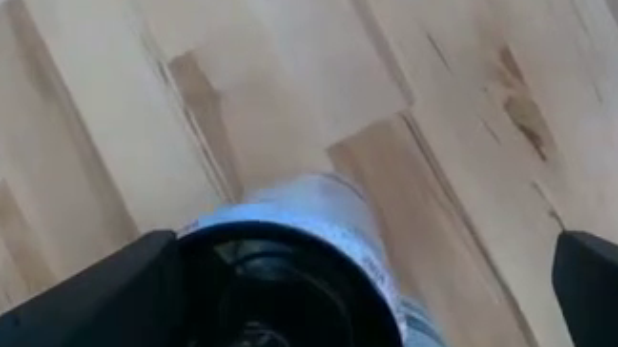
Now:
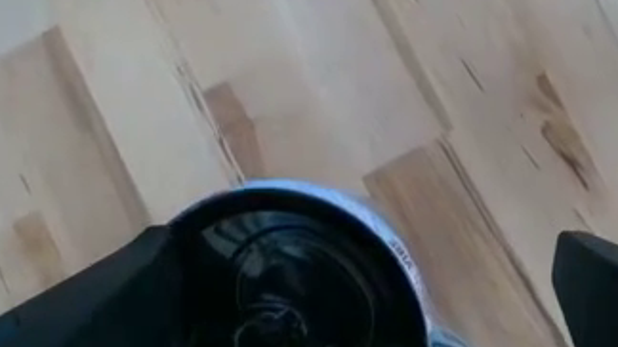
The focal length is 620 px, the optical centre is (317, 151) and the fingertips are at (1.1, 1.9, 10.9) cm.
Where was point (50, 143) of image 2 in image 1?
[13, 113]
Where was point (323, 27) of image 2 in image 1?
out of view
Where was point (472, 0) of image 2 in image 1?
out of view
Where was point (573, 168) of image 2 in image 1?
[532, 142]
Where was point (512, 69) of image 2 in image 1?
[476, 43]
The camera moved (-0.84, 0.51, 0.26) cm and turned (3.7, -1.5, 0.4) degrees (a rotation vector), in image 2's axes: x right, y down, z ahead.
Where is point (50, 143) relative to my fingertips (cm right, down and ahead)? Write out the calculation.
Same point in image 1: (13, 113)
Lens distortion: small
Without the rotation = (13, 113) rotated by (-3.7, 1.5, -0.4) degrees = (33, 155)
Shift in x = 33 − 50 = -17 px
Pixels from centre = 33 − 317 = -284 px
Depth = (focal length × move right − pixels from centre × move ahead) / shift = (620 × (-0.84) − (-284) × 0.26) / (-17) = (-520.8 − (-73.84)) / (-17) = -446.96 / (-17) = 26.3 cm
Right of the camera = (x − centre x) × depth / focal length = (50 − 317) × 26.3 / 620 = -11.3 cm
Down from the camera = (y − centre y) × depth / focal length = (143 − 151) × 26.3 / 620 = -0.3 cm
Offset = (right, down, depth) − fingertips = (-11.3, -0.3, 26.3) − (1.1, 1.9, 10.9) = (-12.4, -2.2, 15.4) cm
Between the fingers? no
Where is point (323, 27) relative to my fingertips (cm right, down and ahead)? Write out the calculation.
Same point in image 1: out of view, so can't triangulate
Depth by eye ≈ 26.3 cm
Right of the camera = (x − centre x) × depth / focal length = (323 − 317) × 26.3 / 620 = 0.3 cm
Down from the camera = (y − centre y) × depth / focal length = (27 − 151) × 26.3 / 620 = -5.3 cm
Offset = (right, down, depth) − fingertips = (0.3, -5.3, 26.3) − (1.1, 1.9, 10.9) = (-0.8, -7.2, 15.4) cm
Between the fingers? no
